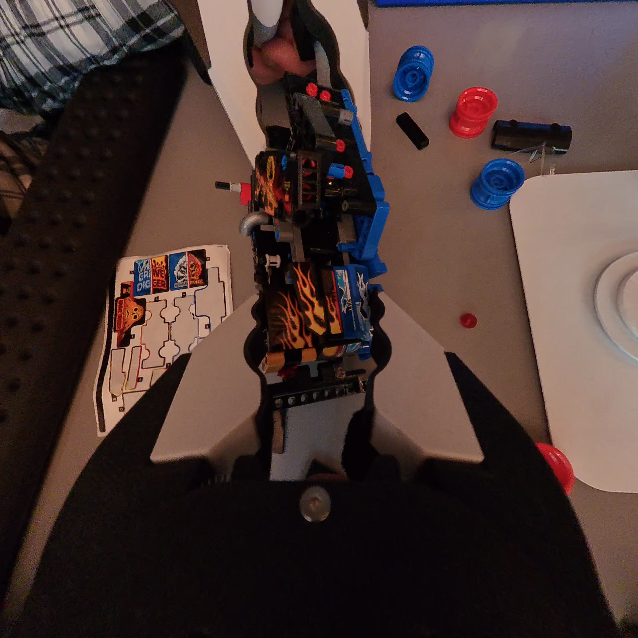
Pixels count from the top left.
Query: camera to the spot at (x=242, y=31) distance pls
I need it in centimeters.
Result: 14.1 centimeters
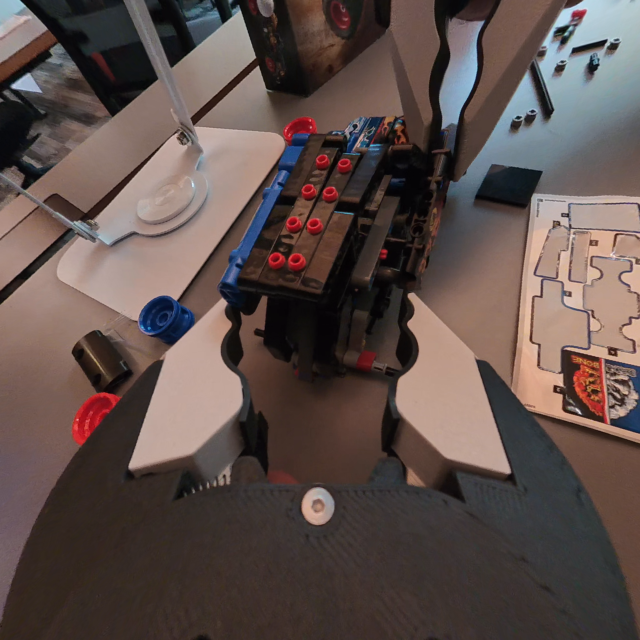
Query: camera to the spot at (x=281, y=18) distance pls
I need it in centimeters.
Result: 24.6 centimeters
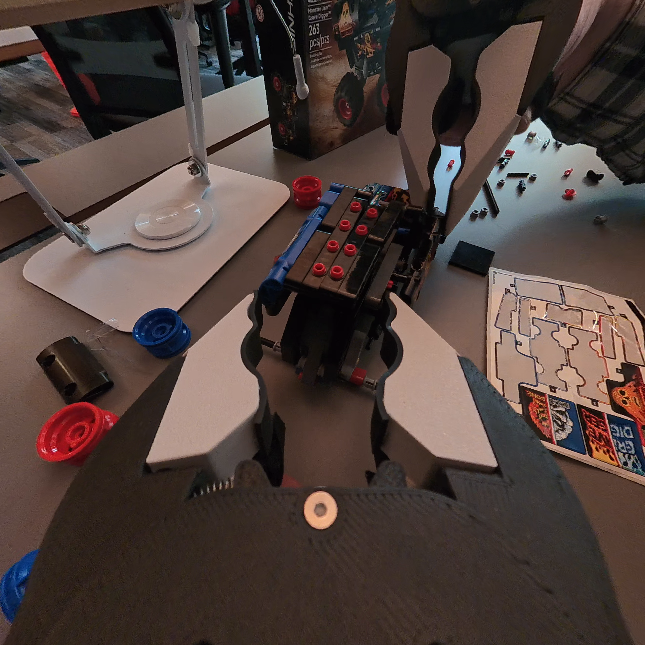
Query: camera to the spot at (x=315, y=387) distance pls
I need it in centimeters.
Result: 17.8 centimeters
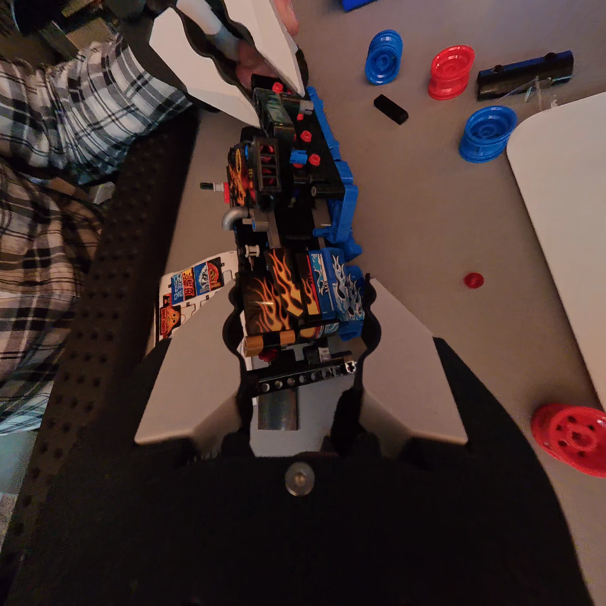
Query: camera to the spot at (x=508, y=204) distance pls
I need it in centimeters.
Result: 18.1 centimeters
